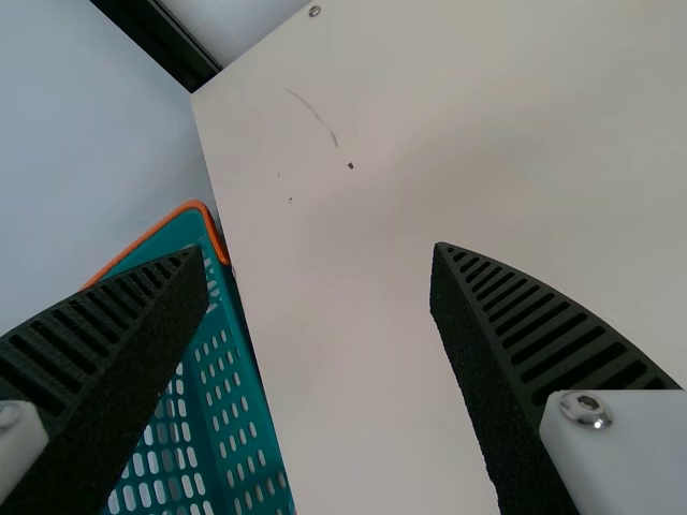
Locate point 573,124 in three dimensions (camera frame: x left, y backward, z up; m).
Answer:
(-0.149, -0.269, 0.082)

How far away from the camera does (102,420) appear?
0.256ft

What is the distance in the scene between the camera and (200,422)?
1.286 feet

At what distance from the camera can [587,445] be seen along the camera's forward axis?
6.1 centimetres

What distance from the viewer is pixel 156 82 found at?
0.504 metres

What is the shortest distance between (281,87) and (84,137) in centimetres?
29.1

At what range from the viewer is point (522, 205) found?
10.46 inches

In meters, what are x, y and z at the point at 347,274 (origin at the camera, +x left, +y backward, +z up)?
(-0.003, -0.304, -0.017)

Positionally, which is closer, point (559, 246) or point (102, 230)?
point (559, 246)

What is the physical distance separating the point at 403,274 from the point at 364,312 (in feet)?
0.123

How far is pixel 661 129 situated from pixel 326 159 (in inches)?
8.99

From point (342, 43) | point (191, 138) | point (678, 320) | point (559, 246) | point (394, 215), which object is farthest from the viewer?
point (191, 138)

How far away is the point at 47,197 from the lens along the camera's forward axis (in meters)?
0.571

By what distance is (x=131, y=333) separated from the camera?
9.0cm

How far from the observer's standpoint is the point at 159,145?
0.575 metres

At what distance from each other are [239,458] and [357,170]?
10.52 inches

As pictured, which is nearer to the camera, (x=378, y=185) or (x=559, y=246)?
(x=559, y=246)
